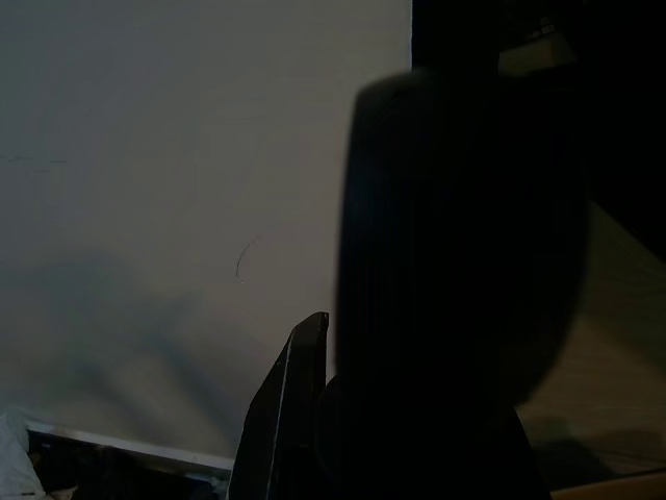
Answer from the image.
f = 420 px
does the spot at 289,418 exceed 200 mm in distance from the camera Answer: no
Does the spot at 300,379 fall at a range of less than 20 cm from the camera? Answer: yes
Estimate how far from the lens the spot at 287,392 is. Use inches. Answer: 3.3 in.
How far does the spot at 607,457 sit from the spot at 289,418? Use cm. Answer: Around 112.3 cm, point to point.
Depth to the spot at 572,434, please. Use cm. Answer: Estimated at 89.2 cm.
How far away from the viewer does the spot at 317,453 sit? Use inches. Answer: 2.8 in or so.
